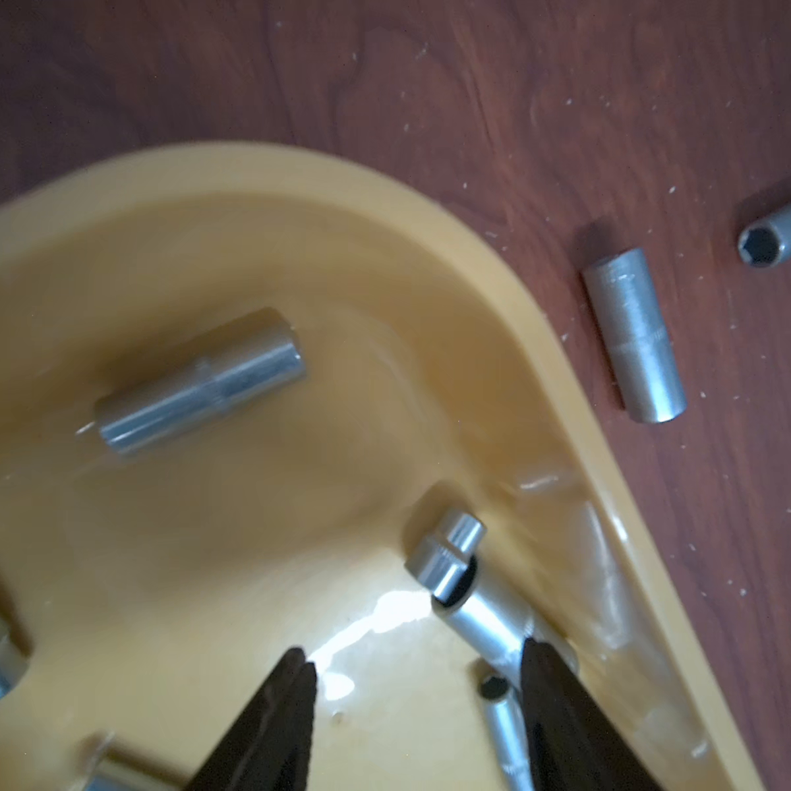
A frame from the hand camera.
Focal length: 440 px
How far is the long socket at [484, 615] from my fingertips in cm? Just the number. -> 3.7
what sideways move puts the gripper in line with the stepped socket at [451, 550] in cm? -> 0.8 to the right
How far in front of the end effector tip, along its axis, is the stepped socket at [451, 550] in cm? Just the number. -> 3.3
